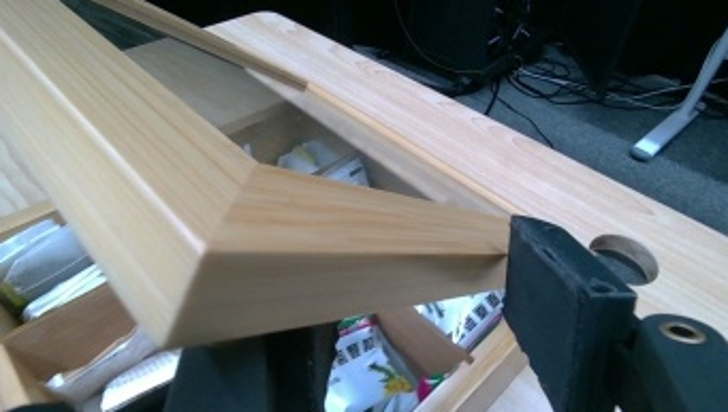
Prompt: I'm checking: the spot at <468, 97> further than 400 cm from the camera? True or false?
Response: False

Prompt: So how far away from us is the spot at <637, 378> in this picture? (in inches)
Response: Approximately 2.5 in.

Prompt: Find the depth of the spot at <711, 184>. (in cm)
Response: I'd say 143.0 cm.

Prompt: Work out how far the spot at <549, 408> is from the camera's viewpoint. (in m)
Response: The spot at <549, 408> sits about 0.252 m away.

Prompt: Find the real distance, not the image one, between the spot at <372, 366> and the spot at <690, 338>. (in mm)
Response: ~161 mm

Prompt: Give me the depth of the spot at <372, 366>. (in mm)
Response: About 210 mm.

